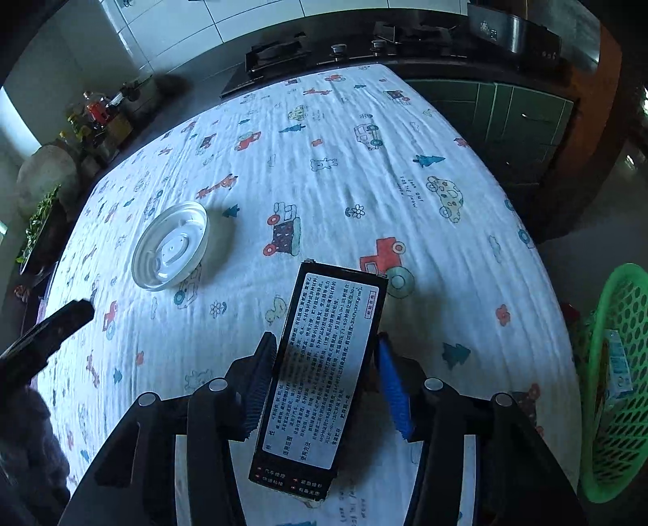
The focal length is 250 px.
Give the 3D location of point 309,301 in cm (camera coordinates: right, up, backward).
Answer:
(-0.6, -1.1, -10.8)

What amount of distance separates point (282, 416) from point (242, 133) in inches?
13.21

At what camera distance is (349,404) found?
0.09 m

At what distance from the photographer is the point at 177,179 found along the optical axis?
278mm

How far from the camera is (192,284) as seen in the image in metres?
0.19

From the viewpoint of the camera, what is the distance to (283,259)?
18.0 cm

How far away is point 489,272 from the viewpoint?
14.2 centimetres

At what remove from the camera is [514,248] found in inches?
5.66

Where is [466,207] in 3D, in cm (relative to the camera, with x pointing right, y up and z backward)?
(11.3, 5.4, -16.7)

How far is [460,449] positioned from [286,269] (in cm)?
15.2

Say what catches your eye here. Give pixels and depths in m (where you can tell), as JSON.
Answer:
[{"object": "carton", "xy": [617, 363]}, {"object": "green mesh basket", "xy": [615, 384]}, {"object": "long black box", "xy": [327, 372], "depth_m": 0.097}, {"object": "lid", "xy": [170, 247], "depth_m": 0.213}]

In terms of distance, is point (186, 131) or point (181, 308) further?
point (186, 131)

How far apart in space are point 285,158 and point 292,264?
13.1 cm

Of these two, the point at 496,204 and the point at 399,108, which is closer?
the point at 496,204

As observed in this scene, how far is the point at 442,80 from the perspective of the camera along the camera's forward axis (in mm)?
400

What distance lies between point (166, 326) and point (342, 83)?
40.8cm

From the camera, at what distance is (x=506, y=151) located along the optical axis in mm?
573

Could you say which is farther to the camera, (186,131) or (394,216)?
(186,131)
